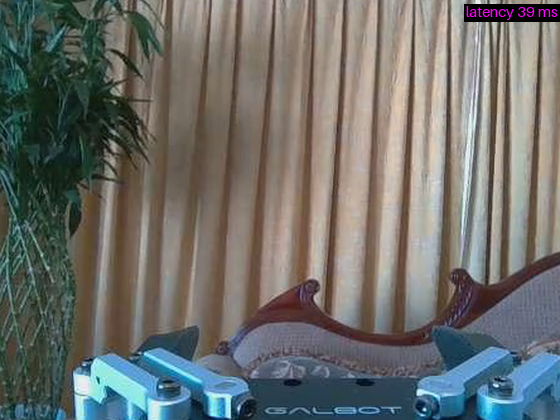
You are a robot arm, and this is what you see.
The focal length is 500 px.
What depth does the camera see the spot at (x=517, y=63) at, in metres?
~2.42 meters

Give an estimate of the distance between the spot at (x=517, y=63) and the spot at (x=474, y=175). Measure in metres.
~0.60 meters

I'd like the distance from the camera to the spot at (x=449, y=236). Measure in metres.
~2.36 meters

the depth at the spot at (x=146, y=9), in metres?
~2.55 meters

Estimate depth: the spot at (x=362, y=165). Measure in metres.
~2.42 meters

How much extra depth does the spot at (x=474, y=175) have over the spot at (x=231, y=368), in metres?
~0.70 meters

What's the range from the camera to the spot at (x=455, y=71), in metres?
~2.41 meters

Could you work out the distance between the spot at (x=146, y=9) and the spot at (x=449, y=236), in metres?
~1.89 meters

